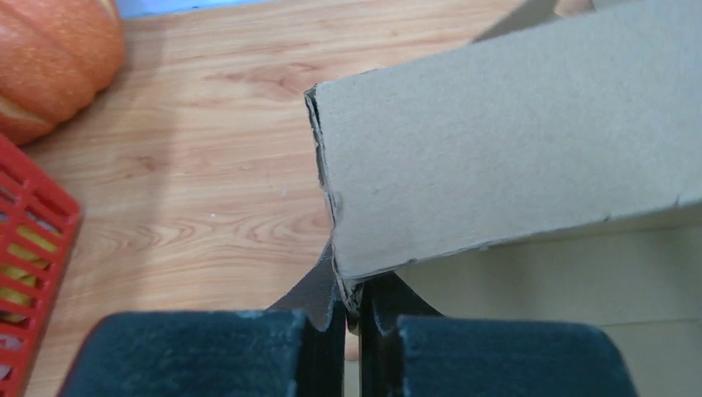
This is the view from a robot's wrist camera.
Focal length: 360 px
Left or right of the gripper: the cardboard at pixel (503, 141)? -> Right.
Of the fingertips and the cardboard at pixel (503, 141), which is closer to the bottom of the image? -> The fingertips.
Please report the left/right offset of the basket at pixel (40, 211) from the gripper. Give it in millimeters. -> Left: 239 mm.
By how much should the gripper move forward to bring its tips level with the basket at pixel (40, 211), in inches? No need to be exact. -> 3 in.
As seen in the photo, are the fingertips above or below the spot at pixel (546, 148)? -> Below.
